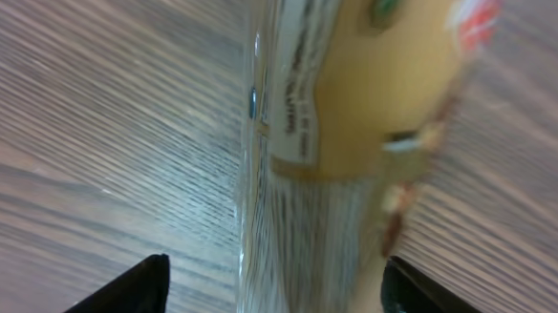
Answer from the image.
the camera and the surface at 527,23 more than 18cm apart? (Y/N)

N

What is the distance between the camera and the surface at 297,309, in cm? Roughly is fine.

15

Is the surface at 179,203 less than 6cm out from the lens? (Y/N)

N

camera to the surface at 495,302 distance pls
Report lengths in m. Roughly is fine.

0.15

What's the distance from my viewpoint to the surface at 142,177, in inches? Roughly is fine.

6

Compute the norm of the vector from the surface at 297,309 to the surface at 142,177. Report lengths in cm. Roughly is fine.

10

